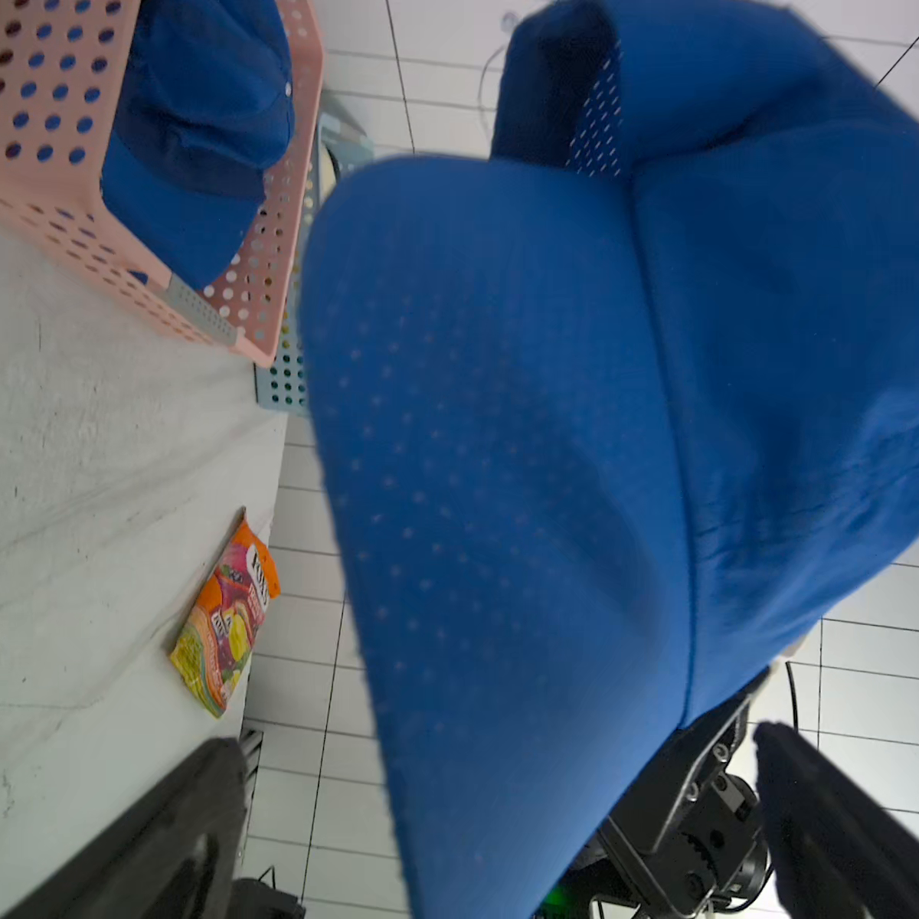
gripper pushed 8.8 centimetres where it points... still short of the pink basket at pixel (23, 148)?
Answer:
yes
Is the gripper's aim off the blue baseball cap at pixel (702, 377) by no more than 4 centimetres?
Answer:
no
Compute the lateral displacement of the pink basket at pixel (23, 148) from the center of the fingertips. Give it in centimetres. Spell it out.
Answer:
twenty-one centimetres to the left
